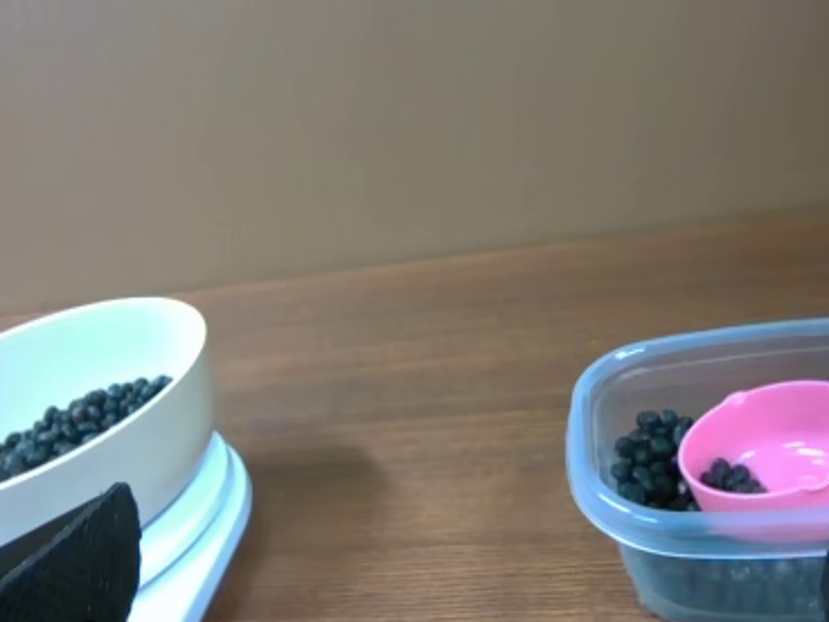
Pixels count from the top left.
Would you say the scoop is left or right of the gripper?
right
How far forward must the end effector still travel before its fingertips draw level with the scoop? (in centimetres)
16.5 centimetres
